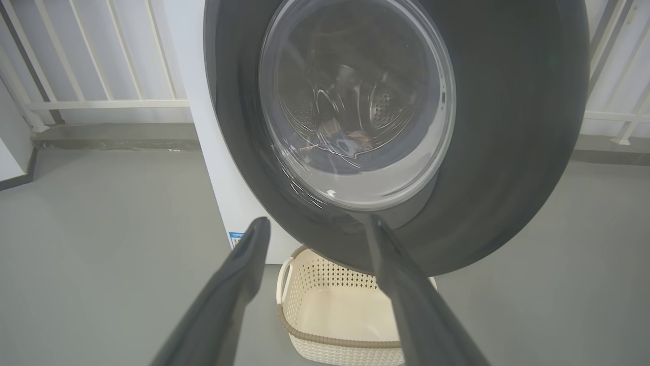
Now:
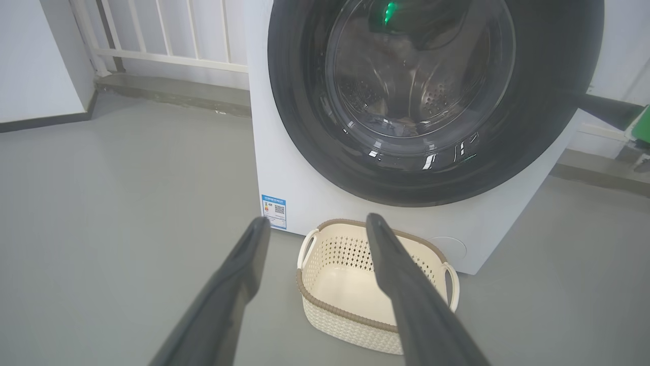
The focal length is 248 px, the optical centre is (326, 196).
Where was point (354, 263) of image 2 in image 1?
[336, 282]
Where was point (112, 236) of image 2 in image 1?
[70, 307]
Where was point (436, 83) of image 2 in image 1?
[380, 94]
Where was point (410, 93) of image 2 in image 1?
[358, 107]
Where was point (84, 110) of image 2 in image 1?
[23, 172]
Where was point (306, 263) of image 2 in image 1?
[286, 295]
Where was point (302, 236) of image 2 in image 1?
[278, 265]
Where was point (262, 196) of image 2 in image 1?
[229, 233]
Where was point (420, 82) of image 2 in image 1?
[366, 95]
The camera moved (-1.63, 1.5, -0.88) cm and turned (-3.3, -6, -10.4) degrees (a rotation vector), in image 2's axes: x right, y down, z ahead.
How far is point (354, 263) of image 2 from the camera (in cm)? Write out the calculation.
Same point in image 1: (336, 282)
Lens distortion: small
With the camera's turn undone = (336, 282) rotated by (3.3, 6, 10.4) degrees = (347, 270)
Parallax in x = 347 − 354 = -7 px, too small to triangulate
Estimated depth ≈ 64.9 cm
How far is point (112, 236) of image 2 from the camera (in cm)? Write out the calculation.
Same point in image 1: (70, 307)
Lens distortion: too large to triangulate
Estimated depth ≈ 67.1 cm
